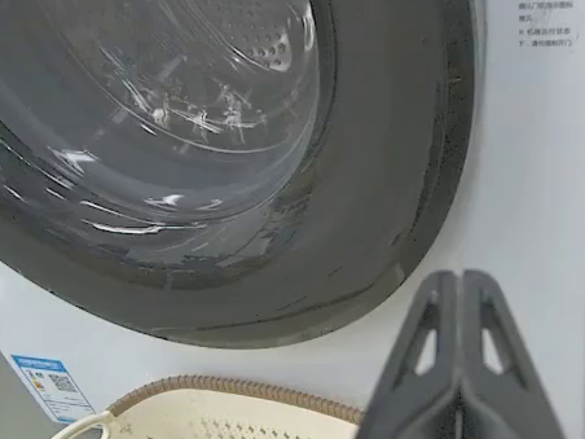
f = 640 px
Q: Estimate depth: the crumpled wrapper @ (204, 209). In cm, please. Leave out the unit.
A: not in this picture
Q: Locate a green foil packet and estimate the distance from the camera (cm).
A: not in view
Q: Depth estimate for the door @ (124, 52), please. In cm, please. Leave out the unit.
A: 50.2
Q: Let me know the depth of the spot at pixel (517, 178). In cm, please. Leave out the unit.
A: 38.1
Q: What's the range from the camera to the spot at pixel (493, 161)? In cm, please. Leave out the unit.
A: 38.2
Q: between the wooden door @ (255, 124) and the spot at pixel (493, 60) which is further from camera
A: no wooden door visible
